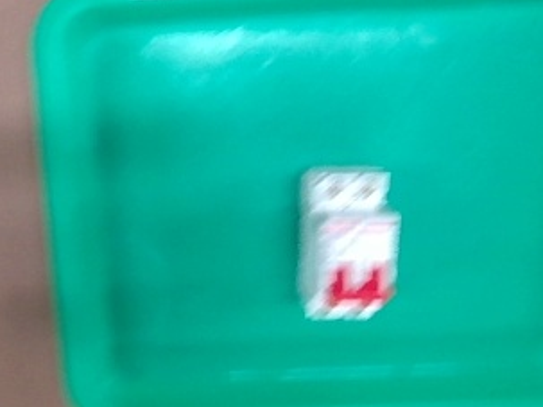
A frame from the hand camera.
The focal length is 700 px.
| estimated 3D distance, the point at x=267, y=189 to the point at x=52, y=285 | 6 in |
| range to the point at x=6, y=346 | 16 in |
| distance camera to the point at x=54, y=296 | 16 in |
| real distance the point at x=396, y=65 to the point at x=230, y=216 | 5 in |
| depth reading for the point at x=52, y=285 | 16 in |
